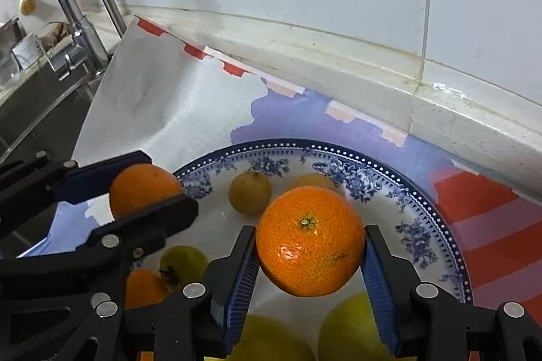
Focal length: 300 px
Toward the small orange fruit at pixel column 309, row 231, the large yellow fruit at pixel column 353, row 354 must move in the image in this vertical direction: up.
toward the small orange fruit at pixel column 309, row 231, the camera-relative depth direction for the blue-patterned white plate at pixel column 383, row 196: closer
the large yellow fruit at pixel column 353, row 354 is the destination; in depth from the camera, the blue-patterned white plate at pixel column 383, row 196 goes closer
